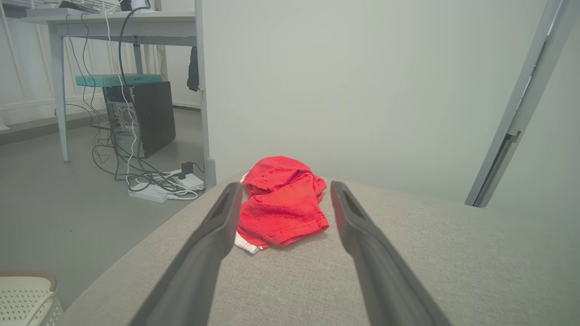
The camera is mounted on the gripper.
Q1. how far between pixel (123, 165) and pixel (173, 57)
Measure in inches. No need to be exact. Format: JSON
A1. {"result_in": 92}

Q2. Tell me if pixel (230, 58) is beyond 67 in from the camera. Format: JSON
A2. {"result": false}

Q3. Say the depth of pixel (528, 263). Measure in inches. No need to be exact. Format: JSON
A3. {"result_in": 12}

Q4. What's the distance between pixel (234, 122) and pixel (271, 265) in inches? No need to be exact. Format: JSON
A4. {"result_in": 27}

